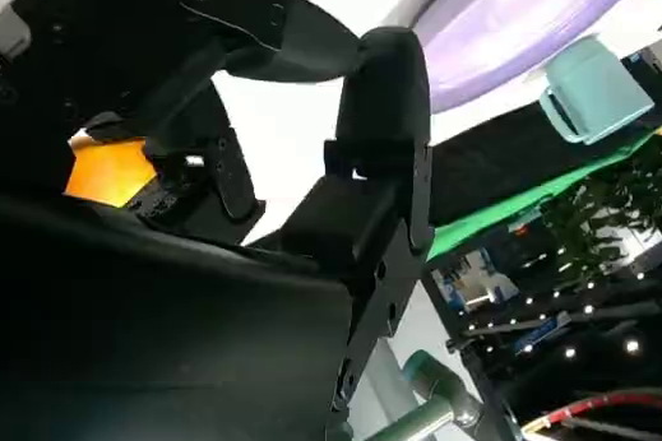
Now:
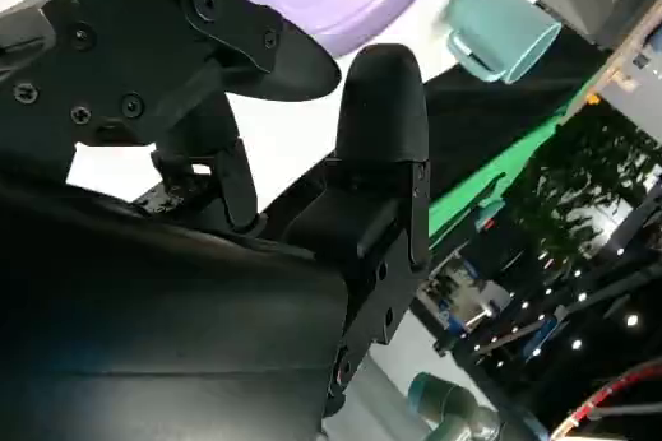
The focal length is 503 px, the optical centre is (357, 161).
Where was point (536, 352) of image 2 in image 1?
[528, 348]
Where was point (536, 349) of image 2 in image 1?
[528, 346]
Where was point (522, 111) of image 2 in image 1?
hidden
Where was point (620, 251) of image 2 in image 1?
[640, 276]
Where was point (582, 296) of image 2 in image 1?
[589, 308]
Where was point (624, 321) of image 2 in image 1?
[623, 344]
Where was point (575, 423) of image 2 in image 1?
[547, 424]
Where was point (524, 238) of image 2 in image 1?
[549, 244]
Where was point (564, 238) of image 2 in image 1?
[588, 252]
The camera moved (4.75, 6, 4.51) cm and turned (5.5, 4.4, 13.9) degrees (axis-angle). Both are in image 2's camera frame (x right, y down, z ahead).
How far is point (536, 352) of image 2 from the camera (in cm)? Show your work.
Same point in image 1: (528, 348)
Lens distortion: small
With the camera's turn undone = (528, 348) rotated by (-5.5, -4.4, -13.9) degrees = (537, 356)
Parallax in y = 356 − 352 = 4 px, too small to triangulate
Estimated depth ≈ 496.2 cm
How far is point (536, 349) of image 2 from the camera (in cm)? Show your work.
Same point in image 1: (528, 346)
Lens distortion: small
With the camera's turn undone = (528, 346) rotated by (-5.5, -4.4, -13.9) degrees = (537, 354)
Parallax in y = 354 − 349 = 5 px, too small to triangulate
Estimated depth ≈ 496.1 cm
